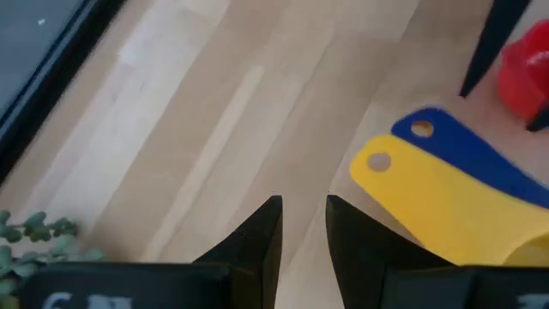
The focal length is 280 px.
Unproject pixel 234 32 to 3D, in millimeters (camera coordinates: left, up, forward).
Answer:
(35, 103, 229)

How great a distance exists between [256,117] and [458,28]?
0.16 m

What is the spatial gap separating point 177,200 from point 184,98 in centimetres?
8.1

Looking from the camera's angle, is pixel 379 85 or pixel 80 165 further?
pixel 80 165

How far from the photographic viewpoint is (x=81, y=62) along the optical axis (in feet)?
0.81

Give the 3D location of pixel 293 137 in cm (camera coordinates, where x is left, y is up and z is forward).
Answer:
(-1.2, 1.4, 19.7)

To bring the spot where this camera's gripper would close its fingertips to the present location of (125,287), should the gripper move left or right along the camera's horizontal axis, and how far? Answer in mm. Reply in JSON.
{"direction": "left", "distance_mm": 30}

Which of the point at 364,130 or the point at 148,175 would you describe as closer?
the point at 364,130

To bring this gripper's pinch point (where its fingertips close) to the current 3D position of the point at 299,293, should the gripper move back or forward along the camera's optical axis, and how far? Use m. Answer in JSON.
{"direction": "forward", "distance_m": 0.061}

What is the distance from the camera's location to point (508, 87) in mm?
159

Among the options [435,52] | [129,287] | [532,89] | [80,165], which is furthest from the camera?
[80,165]

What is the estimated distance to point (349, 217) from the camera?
0.08 metres

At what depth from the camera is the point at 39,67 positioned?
23.2cm

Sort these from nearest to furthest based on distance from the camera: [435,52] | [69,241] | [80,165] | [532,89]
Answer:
1. [532,89]
2. [69,241]
3. [435,52]
4. [80,165]

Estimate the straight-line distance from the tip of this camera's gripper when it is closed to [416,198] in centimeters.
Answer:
5.0

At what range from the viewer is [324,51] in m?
0.21

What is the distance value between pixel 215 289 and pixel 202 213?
16.7 centimetres

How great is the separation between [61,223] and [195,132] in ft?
0.39

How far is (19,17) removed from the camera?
0.26 meters

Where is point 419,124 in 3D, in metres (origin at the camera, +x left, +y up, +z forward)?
(-0.069, 0.016, 0.135)

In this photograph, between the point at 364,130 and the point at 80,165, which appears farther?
the point at 80,165

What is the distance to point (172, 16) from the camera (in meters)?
0.24

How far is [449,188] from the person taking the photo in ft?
0.38

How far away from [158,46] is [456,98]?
23.6cm

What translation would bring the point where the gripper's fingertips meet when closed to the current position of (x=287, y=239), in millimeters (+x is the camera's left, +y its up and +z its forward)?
(3, -34, 71)

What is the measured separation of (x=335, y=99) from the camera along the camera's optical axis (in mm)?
198

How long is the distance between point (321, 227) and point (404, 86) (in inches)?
4.42
